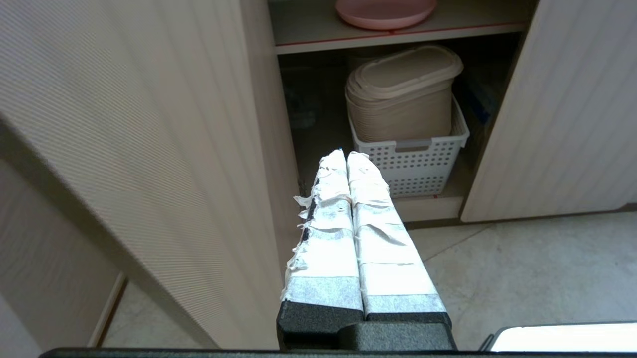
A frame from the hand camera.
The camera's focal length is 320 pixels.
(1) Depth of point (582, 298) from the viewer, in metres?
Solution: 0.716 m
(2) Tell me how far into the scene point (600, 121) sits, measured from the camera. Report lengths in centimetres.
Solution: 61.3 cm
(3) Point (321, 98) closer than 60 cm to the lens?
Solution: no
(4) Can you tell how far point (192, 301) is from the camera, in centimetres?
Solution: 22.0 cm
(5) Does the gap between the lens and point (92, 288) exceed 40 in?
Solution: no
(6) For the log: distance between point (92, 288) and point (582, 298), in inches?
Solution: 43.3 in
